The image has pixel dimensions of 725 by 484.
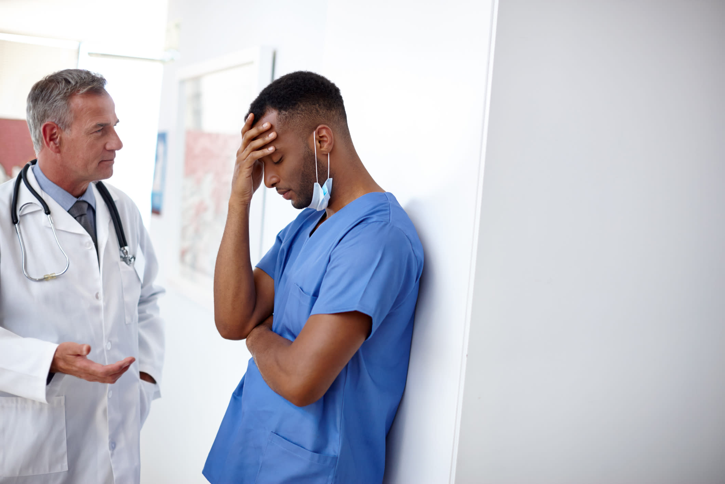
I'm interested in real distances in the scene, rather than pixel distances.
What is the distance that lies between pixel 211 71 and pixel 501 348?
6.80 feet

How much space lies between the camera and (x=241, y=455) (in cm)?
120

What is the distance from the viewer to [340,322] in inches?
39.4

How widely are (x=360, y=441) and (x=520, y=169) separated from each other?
702 mm

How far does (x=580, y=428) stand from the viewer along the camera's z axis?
114 cm

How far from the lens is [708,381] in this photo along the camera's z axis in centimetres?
127

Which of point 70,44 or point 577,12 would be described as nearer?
point 577,12

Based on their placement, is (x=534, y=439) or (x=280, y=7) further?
(x=280, y=7)

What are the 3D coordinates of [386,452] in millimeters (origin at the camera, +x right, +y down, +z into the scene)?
(62, 551, 1328)

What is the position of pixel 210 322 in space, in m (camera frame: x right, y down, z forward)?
(-0.74, 0.39, 2.47)

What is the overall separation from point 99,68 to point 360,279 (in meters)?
3.50

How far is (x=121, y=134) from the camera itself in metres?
3.63

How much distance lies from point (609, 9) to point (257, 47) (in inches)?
56.2

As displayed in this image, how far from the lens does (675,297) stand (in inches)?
47.4

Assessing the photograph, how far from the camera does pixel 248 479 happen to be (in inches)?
46.6

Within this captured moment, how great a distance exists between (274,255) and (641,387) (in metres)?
0.99

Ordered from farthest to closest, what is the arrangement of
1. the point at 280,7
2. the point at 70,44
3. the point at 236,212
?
the point at 70,44 → the point at 280,7 → the point at 236,212

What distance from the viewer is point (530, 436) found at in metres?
1.10

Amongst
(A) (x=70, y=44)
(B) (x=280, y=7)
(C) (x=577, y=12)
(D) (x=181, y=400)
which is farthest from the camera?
(A) (x=70, y=44)

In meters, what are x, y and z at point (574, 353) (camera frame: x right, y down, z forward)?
(0.46, 0.24, 1.11)

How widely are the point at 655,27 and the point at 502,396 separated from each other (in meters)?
0.88

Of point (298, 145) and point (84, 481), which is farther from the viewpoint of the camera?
point (84, 481)

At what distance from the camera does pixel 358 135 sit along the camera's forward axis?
5.02ft
